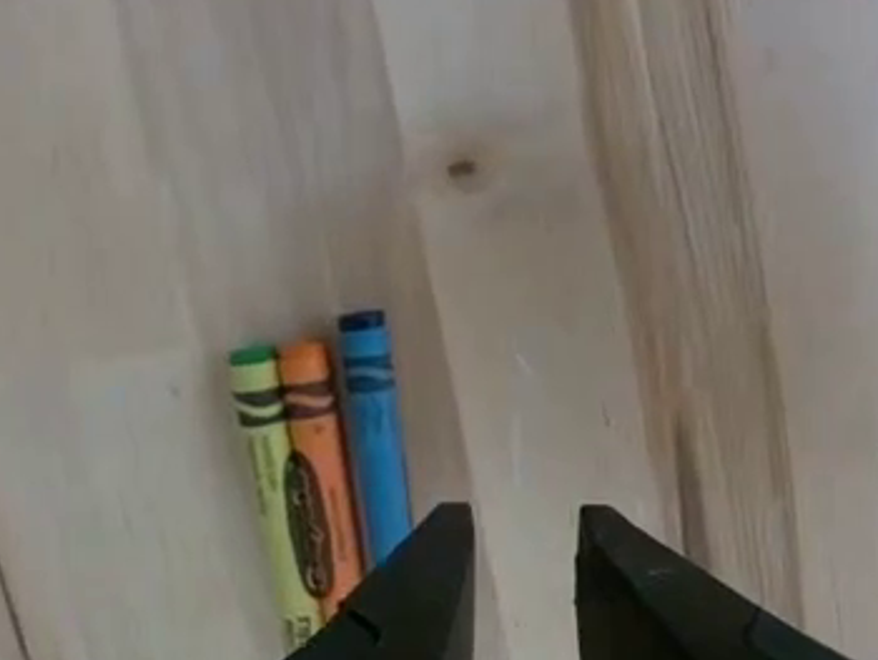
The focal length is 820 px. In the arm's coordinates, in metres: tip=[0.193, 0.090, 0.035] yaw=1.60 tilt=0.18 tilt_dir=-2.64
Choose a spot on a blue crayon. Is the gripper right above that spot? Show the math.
Blue crayon: pixel (362, 330)
Spot straight below the gripper: (534, 464)
Error right in the image ≈ -0.030 m
Error up in the image ≈ 0.025 m
Image right, in the arm's axes = (cos(yaw), sin(yaw)) = (cos(1.60), sin(1.60)) = (-0.029, 1.000)
Image up, in the arm's axes = (-sin(yaw), cos(yaw)) = (-1.000, -0.029)
Move = error right × image right + error up × image up = -0.030 × (-0.029, 1.000) + 0.025 × (-1.000, -0.029) = (-0.024, -0.031) m
Goal = tip + move = (0.193, 0.090) + (-0.024, -0.031) = (0.169, 0.059) m
Distance to move = √((-0.024)² + (-0.031)²) = 0.039 m
Lined up (within 0.02 m)? 0.039 ≥ 0.02, so no
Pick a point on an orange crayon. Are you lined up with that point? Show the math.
Orange crayon: pixel (319, 470)
Spot straight below the gripper: (534, 464)
Error right in the image ≈ -0.038 m
Error up in the image ≈ 0.000 m
Image right, in the arm's axes = (cos(yaw), sin(yaw)) = (cos(1.60), sin(1.60)) = (-0.029, 1.000)
Image up, in the arm's axes = (-sin(yaw), cos(yaw)) = (-1.000, -0.029)
Move = error right × image right + error up × image up = -0.038 × (-0.029, 1.000) + 0.000 × (-1.000, -0.029) = (0.001, -0.038) m
Goal = tip + move = (0.193, 0.090) + (0.001, -0.038) = (0.194, 0.052) m
Distance to move = √(0.001² + (-0.038)²) = 0.038 m
Lined up (within 0.02 m)? 0.038 ≥ 0.02, so no
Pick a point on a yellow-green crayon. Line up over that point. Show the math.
Yellow-green crayon: pixel (257, 387)
Spot straight below the gripper: (534, 464)
Error right in the image ≈ -0.049 m
Error up in the image ≈ 0.015 m
Image right, in the arm's axes = (cos(yaw), sin(yaw)) = (cos(1.60), sin(1.60)) = (-0.029, 1.000)
Image up, in the arm's axes = (-sin(yaw), cos(yaw)) = (-1.000, -0.029)
Move = error right × image right + error up × image up = -0.049 × (-0.029, 1.000) + 0.015 × (-1.000, -0.029) = (-0.014, -0.049) m
Goal = tip + move = (0.193, 0.090) + (-0.014, -0.049) = (0.179, 0.041) m
Distance to move = √((-0.014)² + (-0.049)²) = 0.051 m
Already lined up (within 0.02 m)? 0.051 ≥ 0.02, so no
